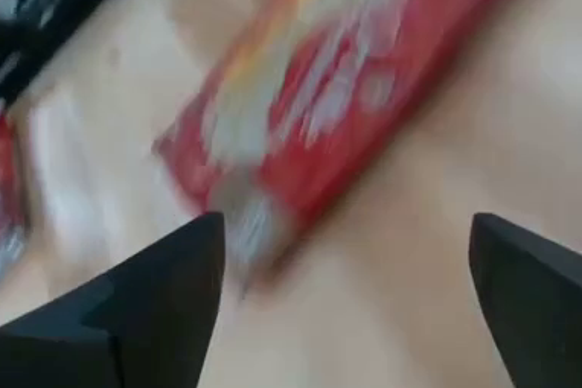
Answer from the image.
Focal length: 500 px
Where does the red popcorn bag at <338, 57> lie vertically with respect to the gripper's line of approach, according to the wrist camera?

2.5 centimeters up

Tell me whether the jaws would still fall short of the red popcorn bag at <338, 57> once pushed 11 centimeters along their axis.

No

